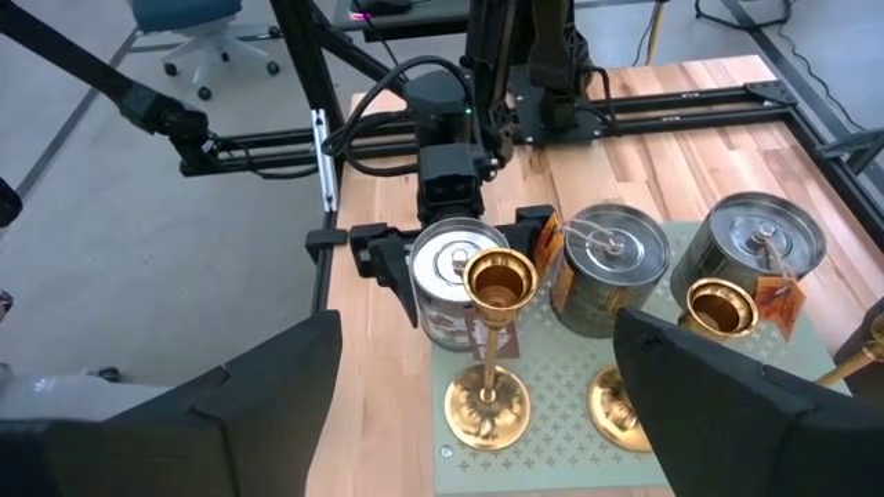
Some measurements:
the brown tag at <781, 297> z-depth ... 30.9 centimetres
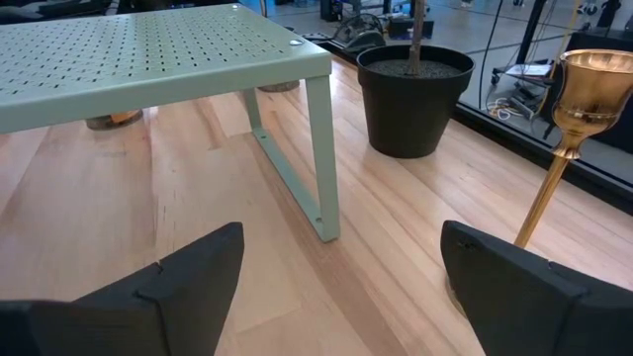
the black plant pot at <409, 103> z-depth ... 30.9 centimetres
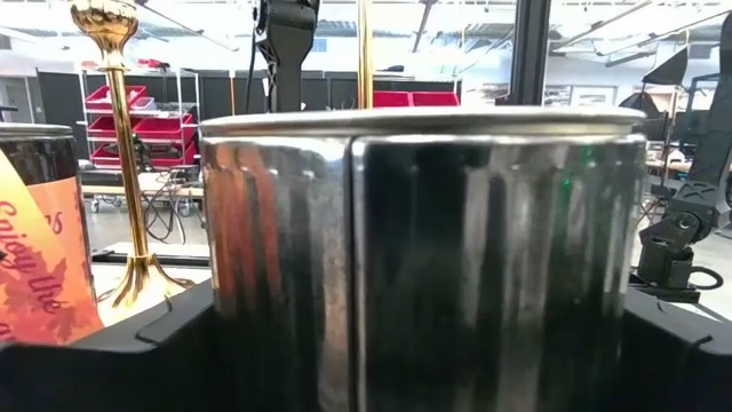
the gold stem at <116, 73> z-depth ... 17.5 centimetres
